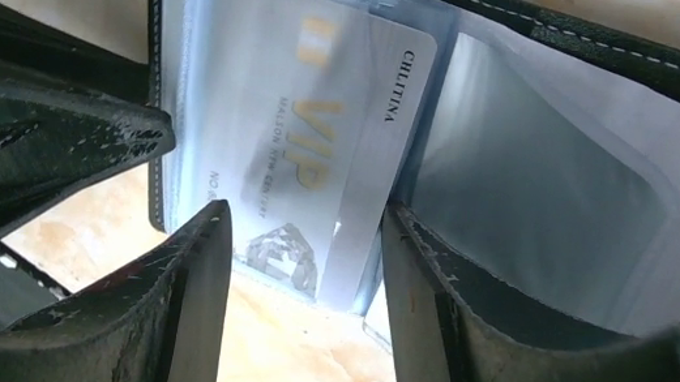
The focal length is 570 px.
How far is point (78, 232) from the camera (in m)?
0.23
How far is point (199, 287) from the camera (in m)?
0.10
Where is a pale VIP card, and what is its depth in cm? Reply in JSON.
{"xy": [307, 65], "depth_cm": 13.8}
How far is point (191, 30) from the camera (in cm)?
14.6
